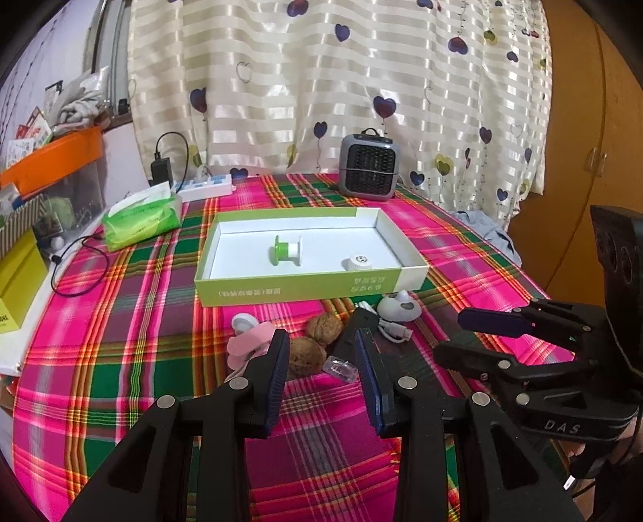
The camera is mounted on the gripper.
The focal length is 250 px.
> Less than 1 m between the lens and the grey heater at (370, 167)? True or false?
True
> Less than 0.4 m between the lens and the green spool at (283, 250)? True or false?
True
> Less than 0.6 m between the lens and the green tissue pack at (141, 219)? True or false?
True
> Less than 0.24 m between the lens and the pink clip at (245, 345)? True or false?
True
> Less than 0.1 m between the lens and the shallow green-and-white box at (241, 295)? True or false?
False
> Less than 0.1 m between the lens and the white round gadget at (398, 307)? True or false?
False
